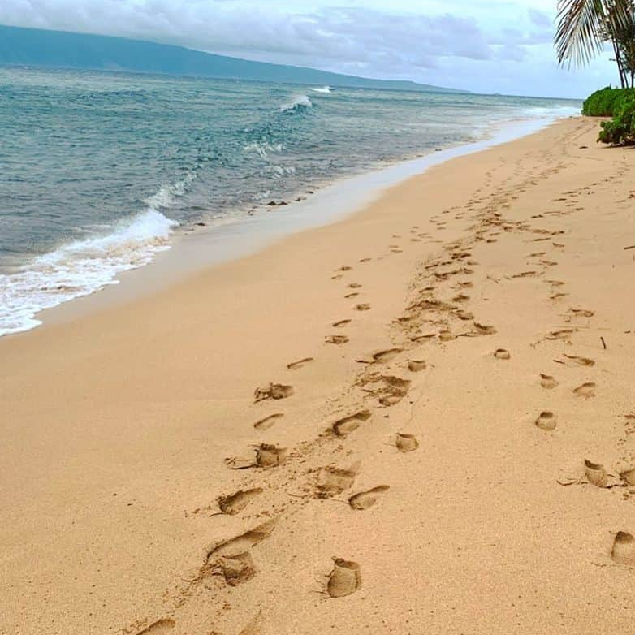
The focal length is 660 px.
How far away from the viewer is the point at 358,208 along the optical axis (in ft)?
32.8

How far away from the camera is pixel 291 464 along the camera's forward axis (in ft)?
9.23

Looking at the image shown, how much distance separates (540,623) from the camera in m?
1.80

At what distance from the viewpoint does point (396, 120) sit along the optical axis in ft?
115

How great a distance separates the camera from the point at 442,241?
683 centimetres

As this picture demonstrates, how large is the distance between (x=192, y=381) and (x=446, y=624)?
2.32m

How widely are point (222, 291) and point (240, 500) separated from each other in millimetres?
3423

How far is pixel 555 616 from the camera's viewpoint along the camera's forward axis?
5.95 feet

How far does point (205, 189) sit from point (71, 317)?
24.8 ft

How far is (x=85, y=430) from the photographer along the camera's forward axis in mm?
3352

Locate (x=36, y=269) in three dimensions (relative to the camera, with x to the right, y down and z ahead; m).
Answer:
(-2.97, -0.52, 7.13)

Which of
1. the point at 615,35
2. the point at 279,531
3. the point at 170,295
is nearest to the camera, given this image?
the point at 279,531

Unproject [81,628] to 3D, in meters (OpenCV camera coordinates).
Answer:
(-0.69, 0.91, 2.03)

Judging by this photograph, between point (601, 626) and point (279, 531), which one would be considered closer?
point (601, 626)

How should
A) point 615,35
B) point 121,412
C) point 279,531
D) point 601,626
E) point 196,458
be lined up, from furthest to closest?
1. point 615,35
2. point 121,412
3. point 196,458
4. point 279,531
5. point 601,626

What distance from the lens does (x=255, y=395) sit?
355 cm

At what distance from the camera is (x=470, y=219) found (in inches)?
311

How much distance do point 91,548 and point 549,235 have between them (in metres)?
5.30

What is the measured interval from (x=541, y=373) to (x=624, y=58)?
38854 millimetres

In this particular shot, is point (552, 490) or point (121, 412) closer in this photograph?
point (552, 490)

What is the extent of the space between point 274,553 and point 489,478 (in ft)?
2.74

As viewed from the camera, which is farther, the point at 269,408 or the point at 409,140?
the point at 409,140

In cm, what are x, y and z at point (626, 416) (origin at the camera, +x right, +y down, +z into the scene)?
(133, 43, 281)
